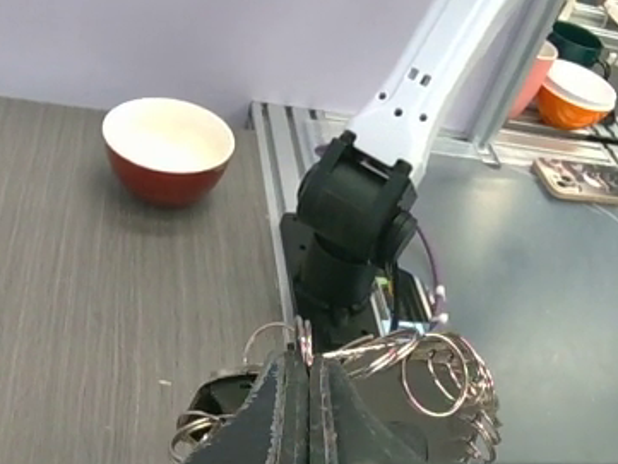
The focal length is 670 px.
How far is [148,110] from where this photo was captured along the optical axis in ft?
2.105

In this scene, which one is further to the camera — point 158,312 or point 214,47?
point 214,47

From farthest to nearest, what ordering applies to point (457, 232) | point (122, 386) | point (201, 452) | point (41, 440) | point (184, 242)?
point (457, 232) → point (184, 242) → point (122, 386) → point (41, 440) → point (201, 452)

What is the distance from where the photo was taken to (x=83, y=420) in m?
0.445

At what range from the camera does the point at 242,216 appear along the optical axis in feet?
2.138

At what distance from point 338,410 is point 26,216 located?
21.16 inches

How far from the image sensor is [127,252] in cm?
57.7

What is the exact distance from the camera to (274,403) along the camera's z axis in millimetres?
108

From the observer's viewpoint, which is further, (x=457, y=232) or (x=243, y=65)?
(x=243, y=65)

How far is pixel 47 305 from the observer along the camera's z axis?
51.2cm

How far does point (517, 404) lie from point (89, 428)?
0.339 metres

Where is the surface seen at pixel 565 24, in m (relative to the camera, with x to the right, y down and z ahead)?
(0.387, -0.311, 1.026)

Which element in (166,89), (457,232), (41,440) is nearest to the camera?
(41,440)

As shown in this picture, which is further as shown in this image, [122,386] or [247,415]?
[122,386]

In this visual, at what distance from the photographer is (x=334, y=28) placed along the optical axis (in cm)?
77.4

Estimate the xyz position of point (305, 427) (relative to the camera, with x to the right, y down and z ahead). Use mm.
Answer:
(-1, 29, 98)

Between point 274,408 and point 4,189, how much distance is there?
0.564 m

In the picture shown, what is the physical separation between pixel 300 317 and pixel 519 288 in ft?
0.800

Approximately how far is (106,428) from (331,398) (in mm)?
377

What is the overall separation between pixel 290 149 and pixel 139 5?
21.4 centimetres

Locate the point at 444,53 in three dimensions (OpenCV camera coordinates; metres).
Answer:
(0.094, -0.124, 0.477)

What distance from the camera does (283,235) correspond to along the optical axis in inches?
24.60

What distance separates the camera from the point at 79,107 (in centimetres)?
72.2
